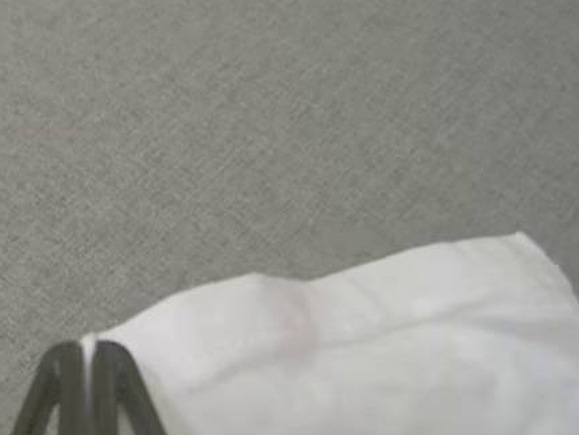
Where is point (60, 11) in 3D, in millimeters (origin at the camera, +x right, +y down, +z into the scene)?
(-72, -67, 209)

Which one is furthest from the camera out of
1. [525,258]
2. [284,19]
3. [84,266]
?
[284,19]

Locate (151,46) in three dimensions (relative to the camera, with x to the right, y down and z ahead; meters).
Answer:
(-0.042, -0.052, 0.207)

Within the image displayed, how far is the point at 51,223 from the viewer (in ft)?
0.527

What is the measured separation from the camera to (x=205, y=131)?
191mm

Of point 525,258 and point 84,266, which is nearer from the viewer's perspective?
point 84,266

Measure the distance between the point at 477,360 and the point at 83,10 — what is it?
15.3 centimetres

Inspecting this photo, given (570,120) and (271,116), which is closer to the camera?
(271,116)

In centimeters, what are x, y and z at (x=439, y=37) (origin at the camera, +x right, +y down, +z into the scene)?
(4.5, -5.6, 24.0)

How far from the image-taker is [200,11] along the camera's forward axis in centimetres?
22.2

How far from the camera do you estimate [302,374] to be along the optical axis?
145mm

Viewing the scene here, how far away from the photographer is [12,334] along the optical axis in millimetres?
141

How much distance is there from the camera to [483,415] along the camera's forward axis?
15.3 centimetres

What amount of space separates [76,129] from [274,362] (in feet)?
0.283

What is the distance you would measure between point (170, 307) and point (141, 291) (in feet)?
0.051

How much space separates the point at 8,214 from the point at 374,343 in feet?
0.305

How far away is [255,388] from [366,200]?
70 mm

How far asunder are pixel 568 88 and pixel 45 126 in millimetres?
163

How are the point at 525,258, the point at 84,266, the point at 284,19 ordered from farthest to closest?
the point at 284,19, the point at 525,258, the point at 84,266

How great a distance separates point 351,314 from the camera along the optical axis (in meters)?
0.160

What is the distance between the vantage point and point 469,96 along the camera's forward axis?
228mm

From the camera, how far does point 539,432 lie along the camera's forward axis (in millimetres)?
157

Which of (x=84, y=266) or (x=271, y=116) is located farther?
(x=271, y=116)
